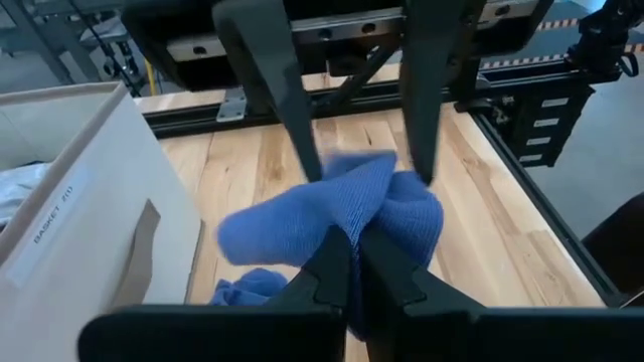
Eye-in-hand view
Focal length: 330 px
Prompt: Tell me the distance between the camera and the blue cloth near (354,223). Answer in cm.
Response: Approx. 10cm

Prompt: Tell me the distance between the camera and point (131,170). Answer in cm.
Response: Approx. 31cm

Prompt: Tell me the distance between the camera and point (60,45). Answer in cm.
Response: Approx. 249cm

Prompt: Tell me the distance between the camera and point (45,49). Answer in cm.
Response: Approx. 238cm

Prompt: Tell me the distance between the camera and point (621,96). Answer in cm.
Response: Approx. 211cm

Prompt: Tell me the distance between the camera and point (39,127). Answer in cm.
Response: Approx. 35cm

Prompt: Between point (22,83) and point (451,18), what's closest to the camera?
Response: Point (451,18)

Prompt: what's the real distance point (451,18) to point (60,45)
Answer in cm.
Response: Approx. 330cm

